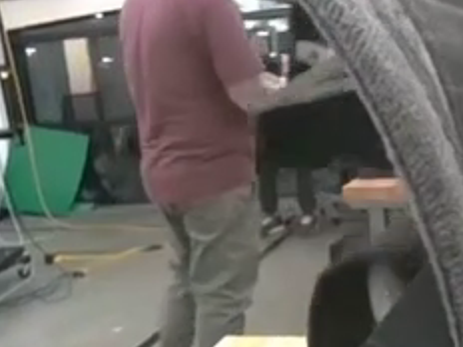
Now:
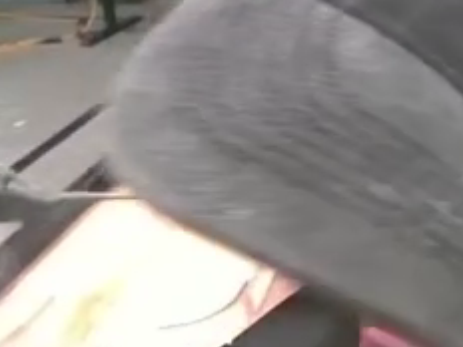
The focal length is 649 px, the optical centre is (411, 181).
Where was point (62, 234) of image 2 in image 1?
out of view
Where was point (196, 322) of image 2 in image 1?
out of view
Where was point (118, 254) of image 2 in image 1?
out of view
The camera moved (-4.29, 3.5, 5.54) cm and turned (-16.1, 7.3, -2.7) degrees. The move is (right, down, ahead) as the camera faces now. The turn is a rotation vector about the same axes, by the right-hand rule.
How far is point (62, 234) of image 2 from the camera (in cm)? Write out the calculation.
In image 1: out of view, so can't triangulate
Depth ~ 57.8 cm
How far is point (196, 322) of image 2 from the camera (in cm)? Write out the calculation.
In image 1: out of view, so can't triangulate
Depth ~ 47.0 cm
